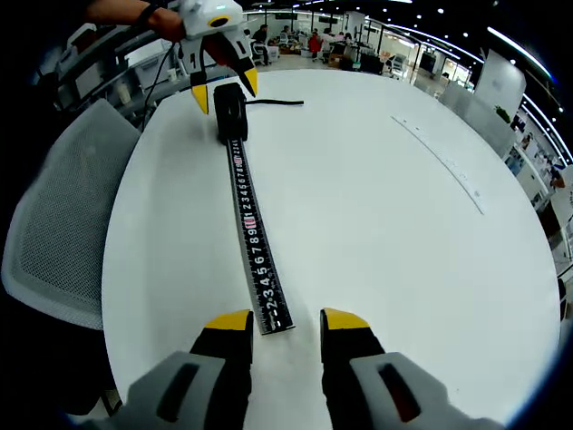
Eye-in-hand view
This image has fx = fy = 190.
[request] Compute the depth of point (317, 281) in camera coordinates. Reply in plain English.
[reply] 145 millimeters from the camera.
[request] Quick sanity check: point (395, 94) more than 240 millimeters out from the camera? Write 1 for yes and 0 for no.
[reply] 1
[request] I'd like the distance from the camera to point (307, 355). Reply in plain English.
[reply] Looks like 115 millimeters.
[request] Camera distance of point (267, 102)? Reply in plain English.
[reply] 284 millimeters.
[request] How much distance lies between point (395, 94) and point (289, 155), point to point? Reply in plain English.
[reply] 397 millimeters or so.
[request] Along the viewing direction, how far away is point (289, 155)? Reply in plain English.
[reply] Roughly 215 millimeters from the viewpoint.
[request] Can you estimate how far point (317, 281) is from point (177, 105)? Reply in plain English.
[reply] I'd say 413 millimeters.
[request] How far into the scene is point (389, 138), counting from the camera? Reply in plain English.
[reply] 248 millimeters, roughly.
